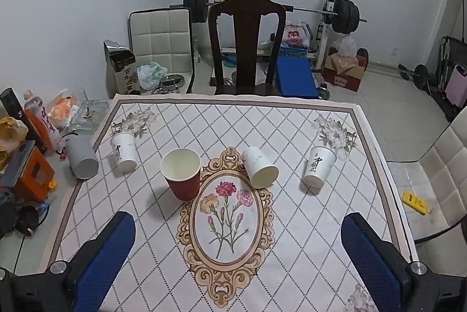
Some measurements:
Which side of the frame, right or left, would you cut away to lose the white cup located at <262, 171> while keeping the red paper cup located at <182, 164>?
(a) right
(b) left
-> (a) right
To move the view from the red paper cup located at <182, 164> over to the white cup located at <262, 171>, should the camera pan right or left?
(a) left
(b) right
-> (b) right
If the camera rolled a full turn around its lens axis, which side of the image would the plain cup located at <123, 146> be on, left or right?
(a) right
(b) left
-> (b) left
